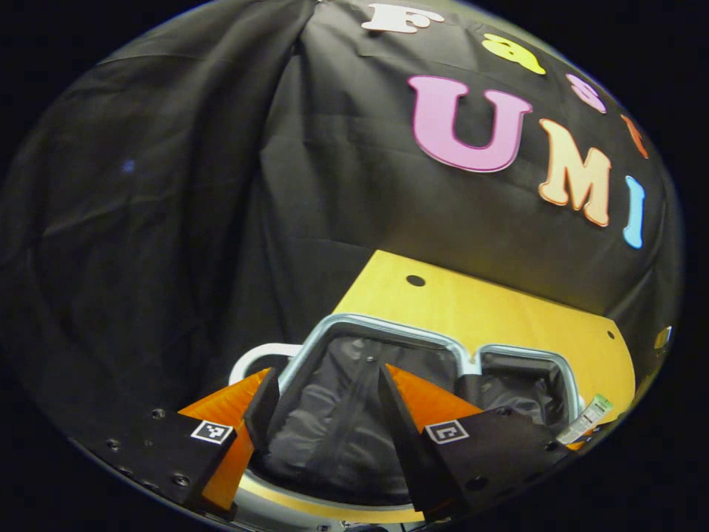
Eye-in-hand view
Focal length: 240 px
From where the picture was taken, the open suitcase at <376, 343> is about 32 centimeters away.
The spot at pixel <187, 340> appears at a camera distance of 50 centimeters.
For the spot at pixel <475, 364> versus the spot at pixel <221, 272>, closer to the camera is the spot at pixel <475, 364>.
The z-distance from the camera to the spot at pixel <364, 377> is 27 centimeters.
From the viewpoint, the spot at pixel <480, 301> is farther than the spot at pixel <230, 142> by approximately 11 centimeters.
